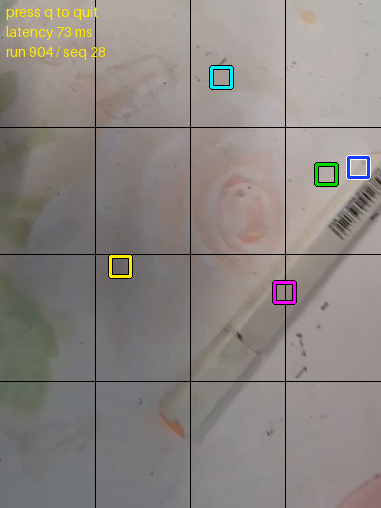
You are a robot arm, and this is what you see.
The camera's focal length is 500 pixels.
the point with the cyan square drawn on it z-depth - 19.7 centimetres
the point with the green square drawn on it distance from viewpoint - 21.7 centimetres
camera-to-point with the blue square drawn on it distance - 21.8 centimetres
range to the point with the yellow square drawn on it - 20.1 centimetres
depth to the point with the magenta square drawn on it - 21.2 centimetres
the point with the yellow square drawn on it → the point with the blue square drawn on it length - 10.3 centimetres
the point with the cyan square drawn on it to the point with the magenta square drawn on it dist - 8.8 centimetres
